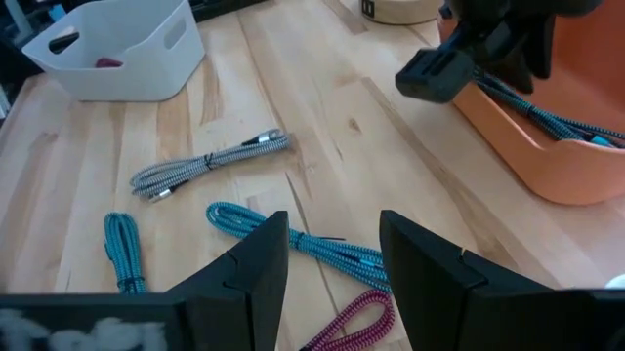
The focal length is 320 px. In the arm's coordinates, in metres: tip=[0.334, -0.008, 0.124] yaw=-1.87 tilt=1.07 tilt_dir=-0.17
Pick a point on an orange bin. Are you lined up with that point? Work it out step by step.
Orange bin: at (571, 170)
Spot straight below the gripper: (371, 327)
Gap right in the picture ≈ 0.139 m
Gap up in the picture ≈ 0.075 m
Picture right, in the arm's axes = (cos(yaw), sin(yaw)) = (cos(-1.87), sin(-1.87)) = (-0.295, -0.956)
Picture up, in the arm's axes = (-sin(yaw), cos(yaw)) = (0.956, -0.295)
Move = gap right · picture right + gap up · picture up = 0.139 · (-0.295, -0.956) + 0.075 · (0.956, -0.295) = (0.031, -0.155) m
Target = tip + move = (0.334, -0.008) + (0.031, -0.155) = (0.365, -0.163) m
Length of the move = √(0.031² + (-0.155)²) = 0.158 m
Lined up (within 0.02 m)? 0.158 ≥ 0.02, so no
